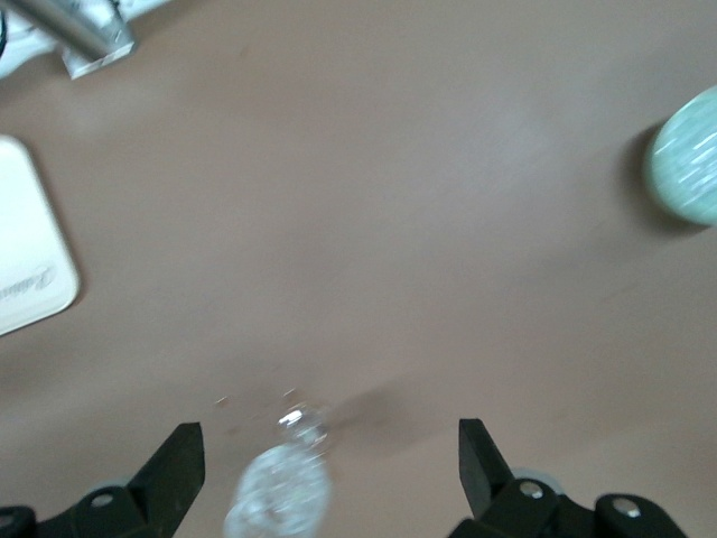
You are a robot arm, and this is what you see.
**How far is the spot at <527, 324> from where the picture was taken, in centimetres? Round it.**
51 centimetres

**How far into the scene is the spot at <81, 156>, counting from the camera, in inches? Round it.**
21 inches

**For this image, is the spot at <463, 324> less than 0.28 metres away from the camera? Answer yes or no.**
No

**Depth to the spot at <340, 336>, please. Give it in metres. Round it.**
0.52 metres

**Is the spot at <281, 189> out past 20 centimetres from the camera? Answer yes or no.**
Yes

